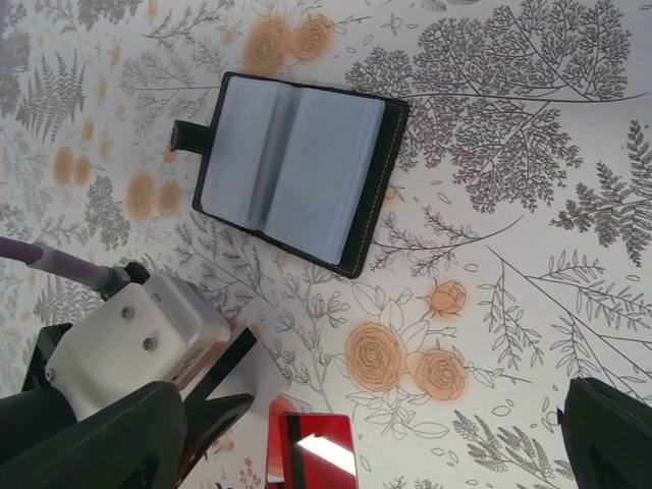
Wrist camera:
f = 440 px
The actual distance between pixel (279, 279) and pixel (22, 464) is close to twenty-three centimetres.
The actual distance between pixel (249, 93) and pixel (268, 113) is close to three centimetres.
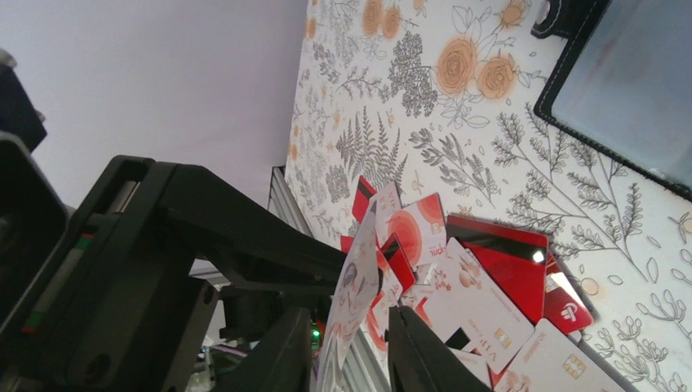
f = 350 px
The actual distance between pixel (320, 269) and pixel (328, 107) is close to thirty-nine centimetres.
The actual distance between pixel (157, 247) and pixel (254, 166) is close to sixty-three centimetres.
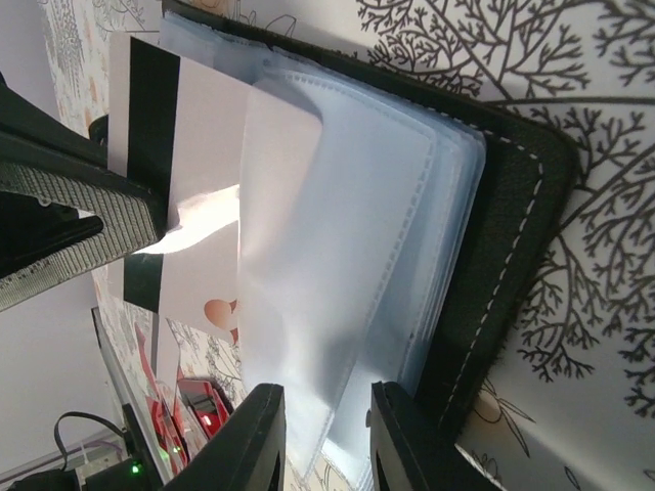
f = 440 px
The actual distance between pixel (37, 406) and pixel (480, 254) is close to eighty-eight centimetres.
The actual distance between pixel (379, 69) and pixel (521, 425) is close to seven centimetres.
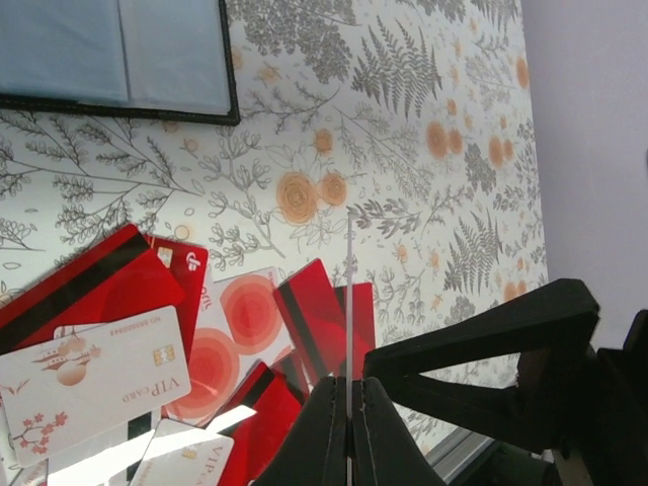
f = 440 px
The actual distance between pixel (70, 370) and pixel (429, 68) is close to forty-three centimetres.
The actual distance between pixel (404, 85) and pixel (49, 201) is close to thirty-four centimetres.
